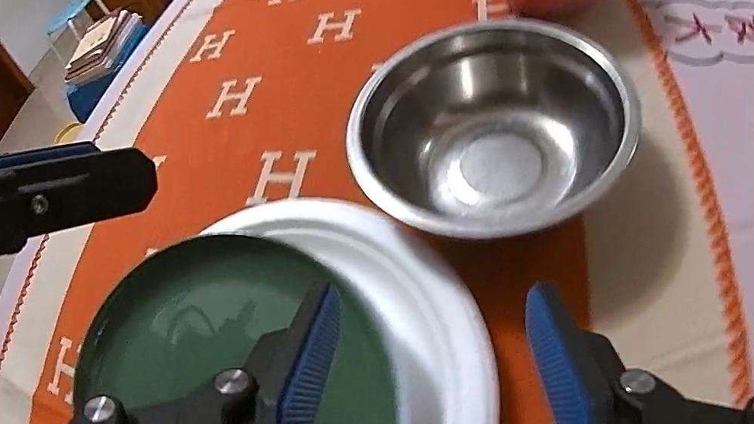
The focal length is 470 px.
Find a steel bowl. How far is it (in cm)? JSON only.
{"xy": [496, 128], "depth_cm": 28.4}
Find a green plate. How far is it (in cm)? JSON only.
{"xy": [187, 317], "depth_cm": 21.2}
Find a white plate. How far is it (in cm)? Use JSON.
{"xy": [424, 310], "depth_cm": 21.0}
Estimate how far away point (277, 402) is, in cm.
7.3
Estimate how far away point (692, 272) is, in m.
0.206
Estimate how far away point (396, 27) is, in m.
0.384
